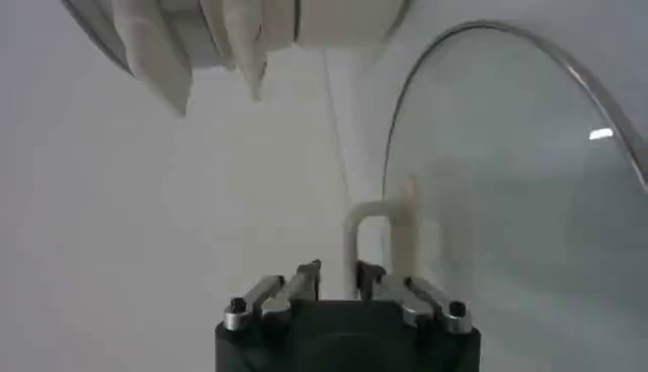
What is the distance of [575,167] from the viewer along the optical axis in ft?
0.457

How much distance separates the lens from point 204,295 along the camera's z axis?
575 millimetres

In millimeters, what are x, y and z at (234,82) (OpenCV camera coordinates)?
(-154, -183, 586)

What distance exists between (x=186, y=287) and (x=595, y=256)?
0.573 m

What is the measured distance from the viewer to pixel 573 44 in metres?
0.131

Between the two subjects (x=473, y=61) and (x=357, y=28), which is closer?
(x=473, y=61)

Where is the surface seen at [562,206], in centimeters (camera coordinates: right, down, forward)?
(10.9, 0.9, 15.0)

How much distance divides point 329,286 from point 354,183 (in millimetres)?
198

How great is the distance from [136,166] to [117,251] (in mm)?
146

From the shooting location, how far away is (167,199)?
22.43 inches

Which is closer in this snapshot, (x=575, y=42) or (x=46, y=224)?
(x=575, y=42)

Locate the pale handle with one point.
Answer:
[386,214]

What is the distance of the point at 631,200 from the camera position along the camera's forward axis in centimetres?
12.1

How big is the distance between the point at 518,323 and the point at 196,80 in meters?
0.572

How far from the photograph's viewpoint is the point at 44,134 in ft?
1.772

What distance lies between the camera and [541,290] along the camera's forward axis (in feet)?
0.567

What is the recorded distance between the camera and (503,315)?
21.0cm

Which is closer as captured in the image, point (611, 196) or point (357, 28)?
point (611, 196)
